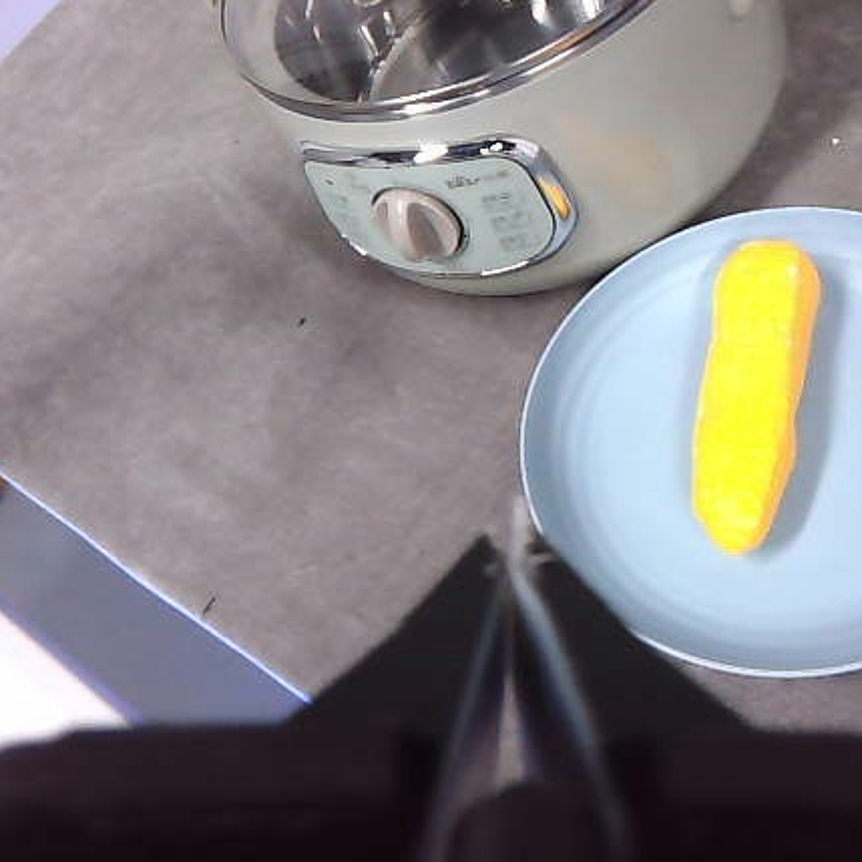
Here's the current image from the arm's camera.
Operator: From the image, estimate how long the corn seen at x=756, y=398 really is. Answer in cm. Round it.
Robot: I'd say 13 centimetres.
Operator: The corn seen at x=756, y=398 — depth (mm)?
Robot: It's 336 millimetres away.
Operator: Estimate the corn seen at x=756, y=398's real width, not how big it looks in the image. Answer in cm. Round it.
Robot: That'd be about 4 centimetres.
